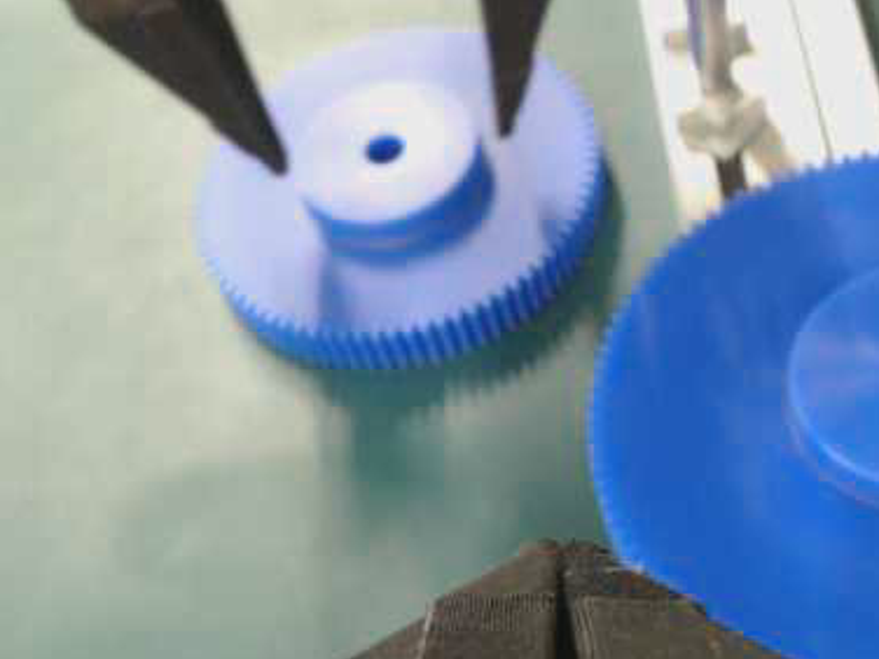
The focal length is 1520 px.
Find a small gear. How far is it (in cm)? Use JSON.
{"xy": [419, 232], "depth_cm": 41.9}
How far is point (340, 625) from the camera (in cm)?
38.5
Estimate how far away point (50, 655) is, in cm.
39.5
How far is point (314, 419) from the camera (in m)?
0.418
